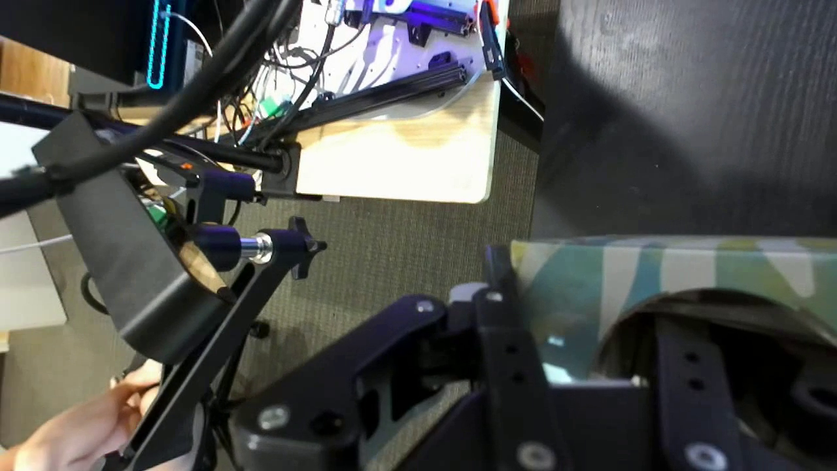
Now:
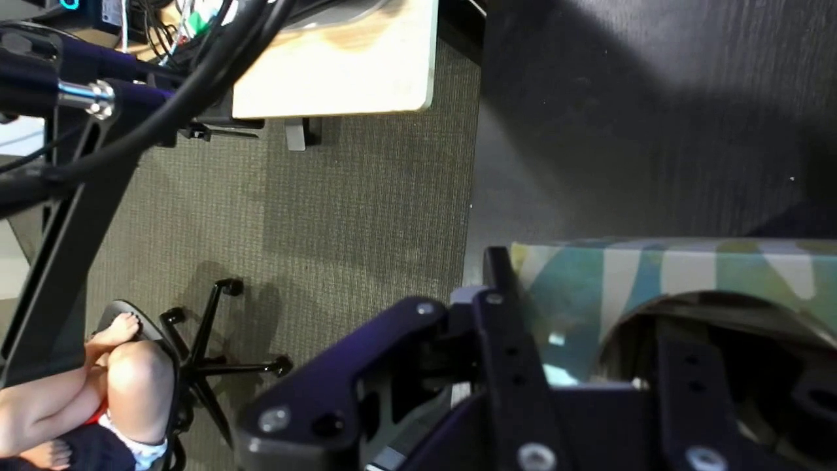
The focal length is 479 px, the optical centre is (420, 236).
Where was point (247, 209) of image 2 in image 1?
hidden
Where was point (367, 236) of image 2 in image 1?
[396, 287]
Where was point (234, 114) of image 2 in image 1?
[298, 189]
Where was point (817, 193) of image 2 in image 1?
out of view
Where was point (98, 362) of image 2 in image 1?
[128, 402]
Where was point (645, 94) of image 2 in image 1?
[693, 206]
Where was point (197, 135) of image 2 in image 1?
[256, 199]
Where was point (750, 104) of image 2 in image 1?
[793, 225]
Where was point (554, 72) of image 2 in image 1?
[607, 178]
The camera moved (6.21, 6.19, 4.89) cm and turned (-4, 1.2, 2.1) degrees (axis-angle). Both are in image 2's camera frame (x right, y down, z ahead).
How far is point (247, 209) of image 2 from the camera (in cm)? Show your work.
Match in image 1: hidden, so can't triangulate
Depth by eye ≈ 182.5 cm
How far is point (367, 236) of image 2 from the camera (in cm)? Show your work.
Match in image 1: (396, 287)
Lens distortion: small
Corrected for the turn = (396, 287) rotated by (4, -1.2, -2.1) degrees = (387, 254)
Disparity in x = 387 − 367 = 20 px
Pixels from centre = 387 − 420 = -33 px
Depth = (focal length × move right − pixels from centre × move ahead) / disparity = (479 × 6.21 − (-33) × 4.89) / 20 = (2974.59 − (-161.37)) / 20 = 3135.96 / 20 = 156.8 cm
